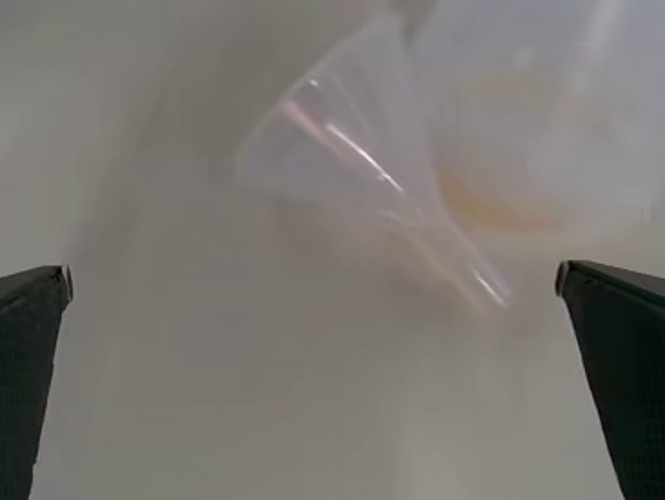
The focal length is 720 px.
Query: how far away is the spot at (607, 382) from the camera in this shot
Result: Approximately 0.091 metres
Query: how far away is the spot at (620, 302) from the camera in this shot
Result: Approximately 0.089 metres
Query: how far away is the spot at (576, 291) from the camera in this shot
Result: Approximately 0.101 metres
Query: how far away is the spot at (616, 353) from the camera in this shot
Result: Approximately 0.089 metres
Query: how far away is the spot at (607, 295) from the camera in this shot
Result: Approximately 0.092 metres
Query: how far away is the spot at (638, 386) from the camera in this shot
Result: Approximately 0.084 metres
